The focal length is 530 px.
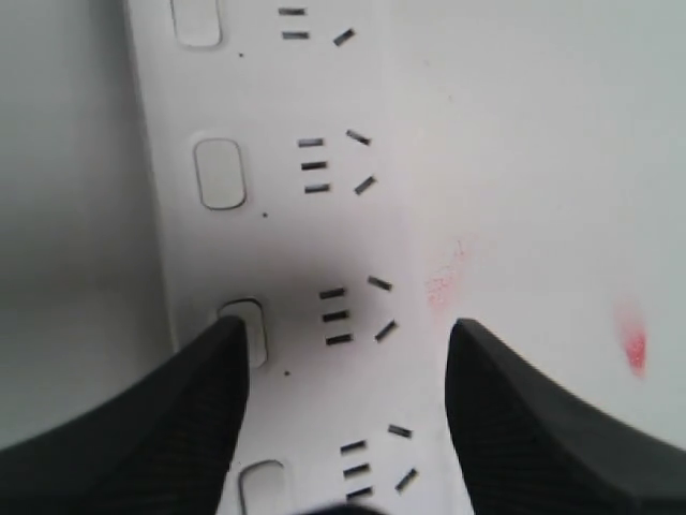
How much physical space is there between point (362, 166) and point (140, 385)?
83 millimetres

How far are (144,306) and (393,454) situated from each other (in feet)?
0.269

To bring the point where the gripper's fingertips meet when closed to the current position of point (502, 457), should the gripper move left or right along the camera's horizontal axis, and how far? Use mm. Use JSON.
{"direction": "right", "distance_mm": 25}

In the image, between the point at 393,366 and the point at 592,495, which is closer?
the point at 592,495

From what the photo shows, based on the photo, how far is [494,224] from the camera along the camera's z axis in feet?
0.663

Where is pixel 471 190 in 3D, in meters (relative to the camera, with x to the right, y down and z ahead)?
(0.049, -0.017, 0.198)

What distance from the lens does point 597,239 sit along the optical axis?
22.0cm

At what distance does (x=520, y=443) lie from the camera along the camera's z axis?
7.8 cm

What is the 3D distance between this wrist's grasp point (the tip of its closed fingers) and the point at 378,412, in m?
0.033

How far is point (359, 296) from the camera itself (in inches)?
5.70

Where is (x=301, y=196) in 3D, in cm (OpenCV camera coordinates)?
(-1.1, -1.0, 13.9)

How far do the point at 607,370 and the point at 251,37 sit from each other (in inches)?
7.48

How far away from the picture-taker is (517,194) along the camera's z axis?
0.206 m

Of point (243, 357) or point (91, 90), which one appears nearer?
point (243, 357)

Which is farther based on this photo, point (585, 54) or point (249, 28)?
point (585, 54)

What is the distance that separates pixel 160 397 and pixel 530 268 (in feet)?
0.535

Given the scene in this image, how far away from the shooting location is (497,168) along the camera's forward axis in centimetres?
20.3

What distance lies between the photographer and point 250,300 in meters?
0.134

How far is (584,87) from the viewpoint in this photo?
220mm

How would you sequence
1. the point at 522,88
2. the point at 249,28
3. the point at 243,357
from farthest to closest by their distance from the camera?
the point at 522,88 → the point at 249,28 → the point at 243,357

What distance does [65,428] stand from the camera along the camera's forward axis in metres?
0.070

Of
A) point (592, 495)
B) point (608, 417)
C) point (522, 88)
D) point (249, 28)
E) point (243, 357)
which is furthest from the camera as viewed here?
point (522, 88)

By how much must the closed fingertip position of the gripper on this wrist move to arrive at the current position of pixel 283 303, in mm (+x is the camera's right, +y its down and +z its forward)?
(-17, -16, 17)

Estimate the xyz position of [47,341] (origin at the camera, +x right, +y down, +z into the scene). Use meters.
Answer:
(-0.078, 0.028, 0.142)

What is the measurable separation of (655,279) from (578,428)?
19.0 centimetres

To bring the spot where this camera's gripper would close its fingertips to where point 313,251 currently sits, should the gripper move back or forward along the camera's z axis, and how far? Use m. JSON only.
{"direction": "forward", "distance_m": 0.020}

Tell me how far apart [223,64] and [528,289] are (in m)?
0.142
